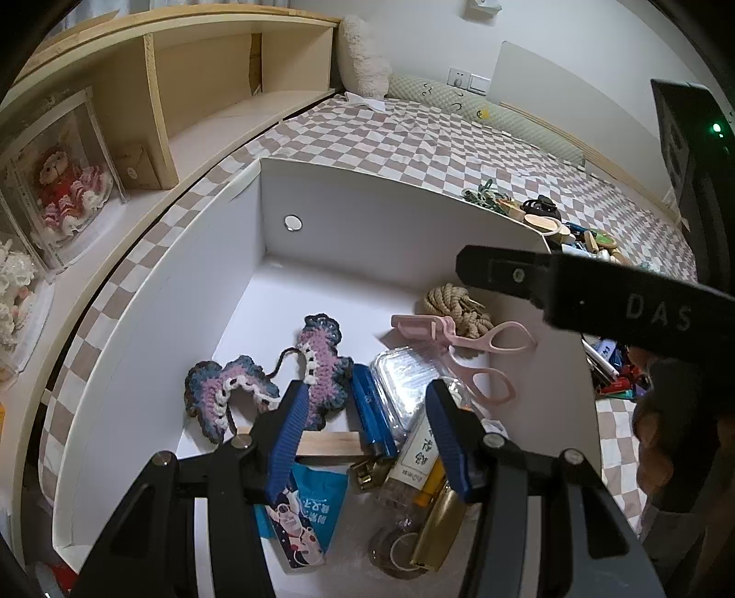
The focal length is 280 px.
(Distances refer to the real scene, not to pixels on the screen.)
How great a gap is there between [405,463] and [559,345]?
135 mm

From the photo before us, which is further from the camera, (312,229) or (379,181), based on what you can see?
(312,229)

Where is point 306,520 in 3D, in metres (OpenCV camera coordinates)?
(-0.036, 0.127, 0.138)

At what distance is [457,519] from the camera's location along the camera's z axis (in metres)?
0.142

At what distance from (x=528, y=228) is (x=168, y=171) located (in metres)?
0.447

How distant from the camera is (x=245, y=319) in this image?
0.796ft

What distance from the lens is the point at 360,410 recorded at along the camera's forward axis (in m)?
0.198

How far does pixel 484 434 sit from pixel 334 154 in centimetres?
52.9

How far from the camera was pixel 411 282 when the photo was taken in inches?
11.22

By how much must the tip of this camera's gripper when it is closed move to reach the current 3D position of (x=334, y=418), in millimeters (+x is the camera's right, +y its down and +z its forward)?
(-23, 45, 76)

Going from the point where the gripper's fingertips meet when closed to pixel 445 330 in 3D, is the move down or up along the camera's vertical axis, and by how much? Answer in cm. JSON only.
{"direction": "up", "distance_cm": 2.2}

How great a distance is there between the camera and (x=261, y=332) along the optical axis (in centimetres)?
23.9

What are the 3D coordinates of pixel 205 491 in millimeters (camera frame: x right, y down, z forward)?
(-47, 52, 61)

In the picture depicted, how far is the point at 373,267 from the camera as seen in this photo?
0.282 metres

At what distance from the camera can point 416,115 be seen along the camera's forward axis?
730 mm

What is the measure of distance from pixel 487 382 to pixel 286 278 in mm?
224

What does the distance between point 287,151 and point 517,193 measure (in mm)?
491

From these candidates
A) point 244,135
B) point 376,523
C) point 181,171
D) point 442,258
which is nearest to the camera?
point 376,523

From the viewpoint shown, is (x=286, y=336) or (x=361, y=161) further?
(x=361, y=161)

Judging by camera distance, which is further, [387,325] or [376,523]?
[387,325]

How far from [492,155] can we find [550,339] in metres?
0.694

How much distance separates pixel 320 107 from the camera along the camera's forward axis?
2.094 ft

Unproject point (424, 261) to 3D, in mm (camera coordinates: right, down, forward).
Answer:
(57, -51, 263)

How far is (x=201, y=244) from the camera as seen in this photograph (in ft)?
0.529

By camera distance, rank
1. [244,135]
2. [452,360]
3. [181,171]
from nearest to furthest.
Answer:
[452,360], [181,171], [244,135]

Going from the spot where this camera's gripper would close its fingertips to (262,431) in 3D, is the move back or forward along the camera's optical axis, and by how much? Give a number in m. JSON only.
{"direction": "back", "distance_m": 0.050}

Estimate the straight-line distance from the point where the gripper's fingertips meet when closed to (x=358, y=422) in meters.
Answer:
0.091
